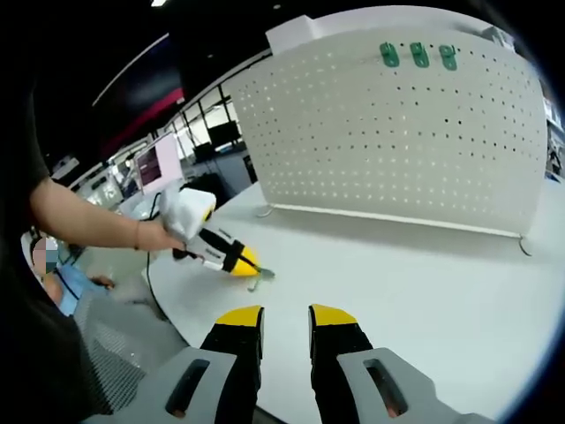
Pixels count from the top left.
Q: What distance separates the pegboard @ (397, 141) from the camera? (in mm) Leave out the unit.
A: 256
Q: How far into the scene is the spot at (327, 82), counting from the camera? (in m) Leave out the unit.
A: 0.259
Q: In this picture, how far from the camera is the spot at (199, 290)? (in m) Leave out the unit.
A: 0.318
